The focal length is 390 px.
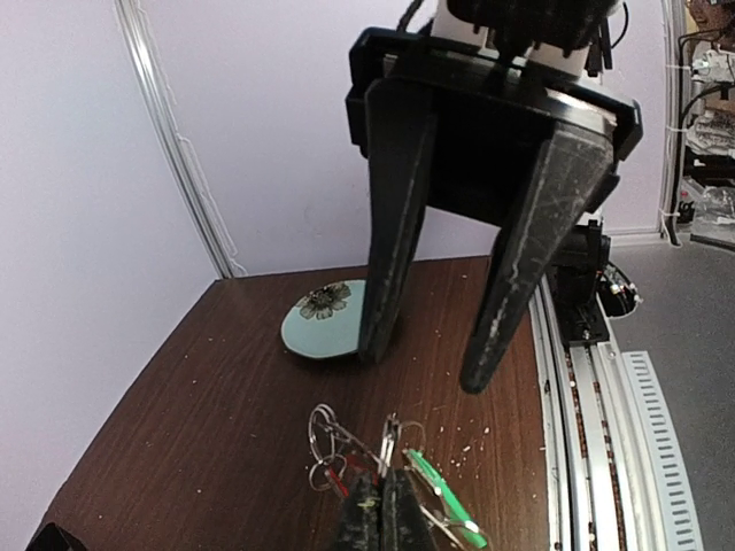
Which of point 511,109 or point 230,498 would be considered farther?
point 230,498

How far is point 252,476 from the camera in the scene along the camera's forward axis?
0.424 meters

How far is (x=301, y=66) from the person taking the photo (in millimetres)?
625

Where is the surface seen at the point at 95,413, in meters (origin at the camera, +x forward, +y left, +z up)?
(0.538, 0.505, -0.226)

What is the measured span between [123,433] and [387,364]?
0.463m

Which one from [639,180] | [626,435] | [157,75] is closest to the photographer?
[626,435]

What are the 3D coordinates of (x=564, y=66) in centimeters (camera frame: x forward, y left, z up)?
(10.2, -6.0, 7.2)

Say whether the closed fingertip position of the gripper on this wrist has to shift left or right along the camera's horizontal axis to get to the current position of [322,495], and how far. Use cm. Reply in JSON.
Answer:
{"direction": "left", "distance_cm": 6.4}

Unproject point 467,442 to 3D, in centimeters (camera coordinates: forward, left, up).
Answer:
(40.7, -10.1, -17.6)

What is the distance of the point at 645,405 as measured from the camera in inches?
14.47

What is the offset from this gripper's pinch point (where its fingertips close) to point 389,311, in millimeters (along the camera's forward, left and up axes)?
(8, -2, 46)

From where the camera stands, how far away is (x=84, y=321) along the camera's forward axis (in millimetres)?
547

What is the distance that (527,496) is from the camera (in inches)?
13.10

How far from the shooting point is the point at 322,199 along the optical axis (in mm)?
787

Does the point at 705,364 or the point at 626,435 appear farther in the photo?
the point at 705,364

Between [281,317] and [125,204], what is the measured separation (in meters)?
0.400

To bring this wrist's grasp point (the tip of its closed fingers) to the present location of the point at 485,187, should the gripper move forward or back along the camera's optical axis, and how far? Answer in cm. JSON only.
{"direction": "forward", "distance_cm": 4.5}

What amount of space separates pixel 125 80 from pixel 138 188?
0.248m

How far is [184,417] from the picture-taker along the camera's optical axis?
20.88 inches

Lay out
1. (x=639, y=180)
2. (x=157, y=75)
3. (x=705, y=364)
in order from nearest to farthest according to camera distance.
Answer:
1. (x=705, y=364)
2. (x=639, y=180)
3. (x=157, y=75)

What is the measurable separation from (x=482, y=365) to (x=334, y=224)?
0.745 meters

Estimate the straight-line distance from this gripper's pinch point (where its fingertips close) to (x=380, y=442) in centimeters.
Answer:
36.6

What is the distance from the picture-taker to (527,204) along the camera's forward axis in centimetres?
9.7

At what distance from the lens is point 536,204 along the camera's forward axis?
0.095m

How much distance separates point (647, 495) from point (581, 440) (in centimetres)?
10.2

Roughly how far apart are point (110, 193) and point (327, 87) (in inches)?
18.42

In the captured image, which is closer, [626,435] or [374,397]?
[626,435]
